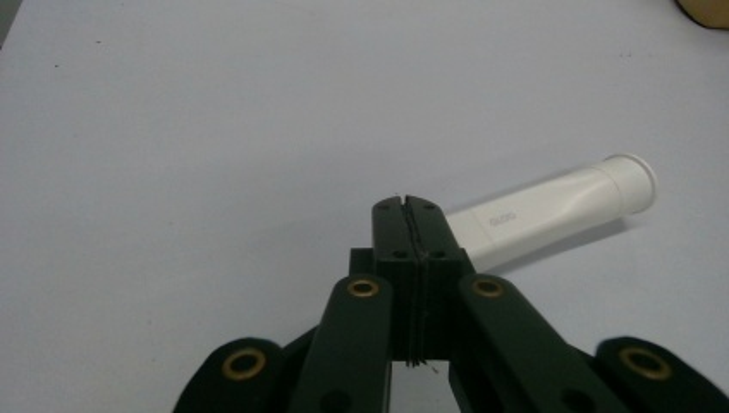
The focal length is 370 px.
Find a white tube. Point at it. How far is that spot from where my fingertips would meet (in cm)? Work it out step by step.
Where the fingertips would meet: at (396, 231), depth: about 11.4 cm
White tube: at (551, 210), depth: about 14.1 cm
Ahead = object depth - fingertip depth = 14.1 - 11.4 = 2.7 cm
Right of the fingertips: about 6.1 cm
Down from the fingertips: about -0.6 cm
Straight-line distance = sqrt(ahead^2 + right^2 + down^2) = sqrt(2.7^2 + 6.1^2 + (-0.6)^2) = 6.7 cm
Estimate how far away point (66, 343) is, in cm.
12.2
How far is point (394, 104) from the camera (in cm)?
20.5
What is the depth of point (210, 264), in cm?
14.2
